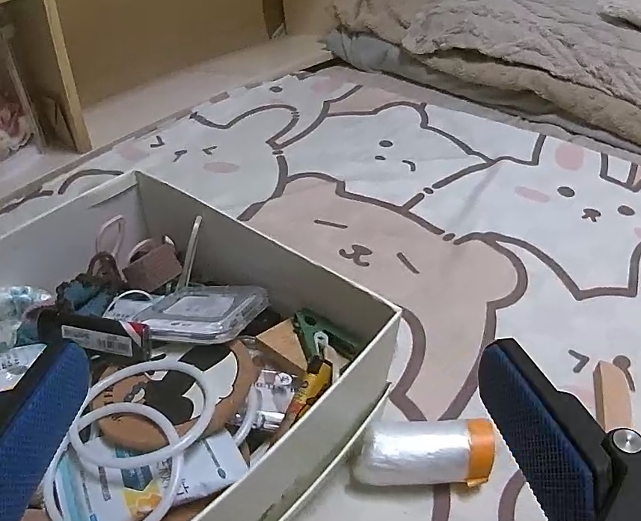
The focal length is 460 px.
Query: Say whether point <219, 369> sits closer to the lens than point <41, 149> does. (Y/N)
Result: Y
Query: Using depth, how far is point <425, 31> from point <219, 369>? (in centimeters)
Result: 75.1
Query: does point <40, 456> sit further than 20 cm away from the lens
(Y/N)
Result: N
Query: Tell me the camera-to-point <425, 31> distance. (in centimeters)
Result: 76.7
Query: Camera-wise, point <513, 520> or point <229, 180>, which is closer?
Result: point <513, 520>
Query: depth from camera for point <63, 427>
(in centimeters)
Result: 9.0
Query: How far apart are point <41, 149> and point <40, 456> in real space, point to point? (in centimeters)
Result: 66.8
